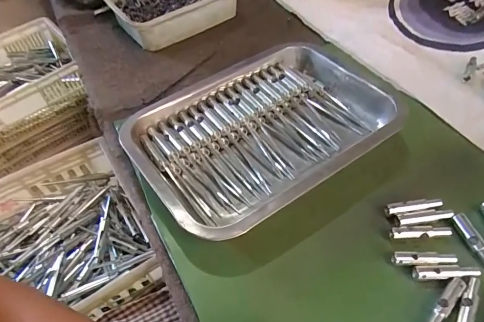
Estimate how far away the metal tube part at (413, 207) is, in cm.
32.1
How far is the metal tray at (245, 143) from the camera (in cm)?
36.8
